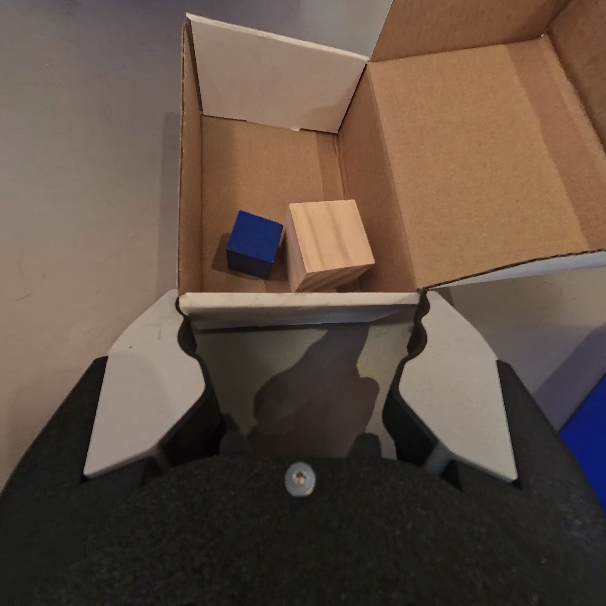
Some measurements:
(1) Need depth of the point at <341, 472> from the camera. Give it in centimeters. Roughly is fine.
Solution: About 5cm
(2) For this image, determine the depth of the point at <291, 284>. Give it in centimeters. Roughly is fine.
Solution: About 15cm
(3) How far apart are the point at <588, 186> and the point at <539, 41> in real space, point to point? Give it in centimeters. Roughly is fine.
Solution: About 10cm
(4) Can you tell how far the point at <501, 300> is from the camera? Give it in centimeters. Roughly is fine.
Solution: About 20cm
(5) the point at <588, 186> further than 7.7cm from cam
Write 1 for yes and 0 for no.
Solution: 1
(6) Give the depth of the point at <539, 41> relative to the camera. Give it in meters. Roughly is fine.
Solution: About 0.15m
